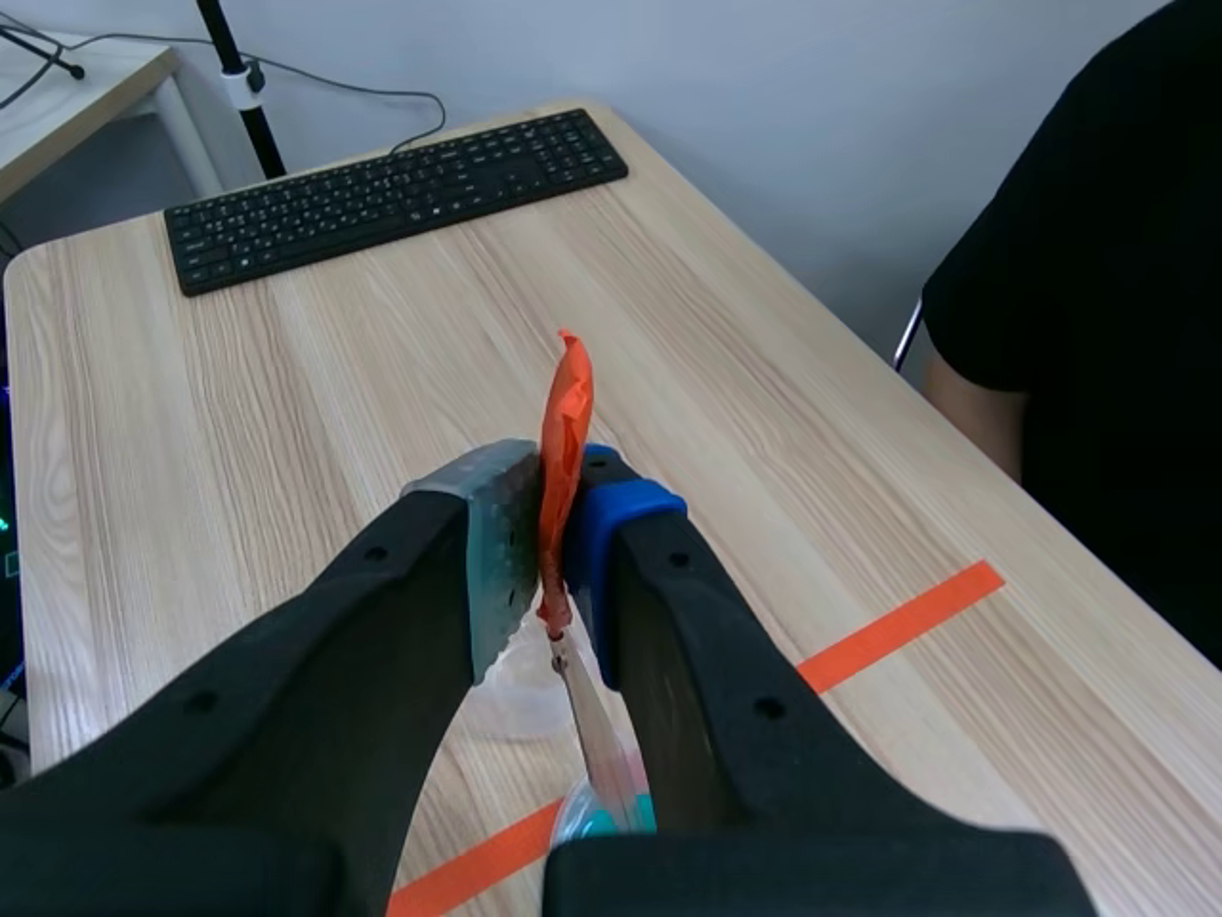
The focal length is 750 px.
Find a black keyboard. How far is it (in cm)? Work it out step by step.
Pixel: (392, 191)
Endpoints: (172, 255), (605, 137)
Apparent span = sqrt((605 - 172)^2 + (255 - 137)^2) = 449 px
Physical span: about 41.8 cm
Depth = focal length * physical span / apparent span = 750 * 41.8 / 449 = 69.8 cm
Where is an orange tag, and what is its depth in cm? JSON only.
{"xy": [568, 430], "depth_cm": 11.0}
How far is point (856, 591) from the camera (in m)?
0.461
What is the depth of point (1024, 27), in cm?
70.1
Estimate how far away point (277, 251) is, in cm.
64.9
